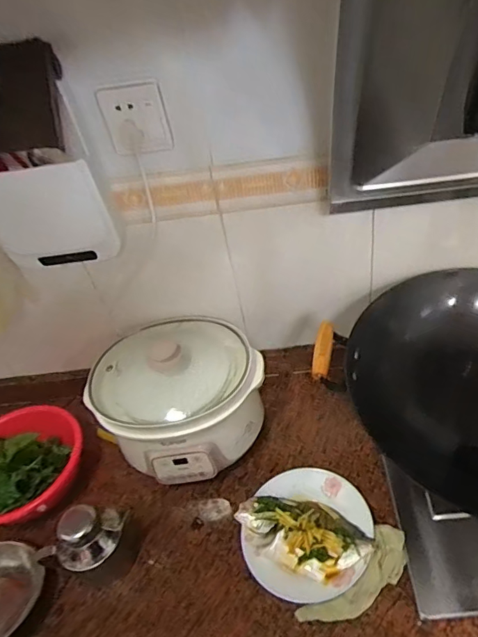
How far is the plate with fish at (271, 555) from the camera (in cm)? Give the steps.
Edge pixels: (305, 467), (305, 604)
True span ≈ 21.4 cm
Apparent span = 604 - 467 = 137 px
Focal length ≈ 460 px
Depth = focal length × true span / apparent span = 460 × 21.4 / 137 = 71.9 cm
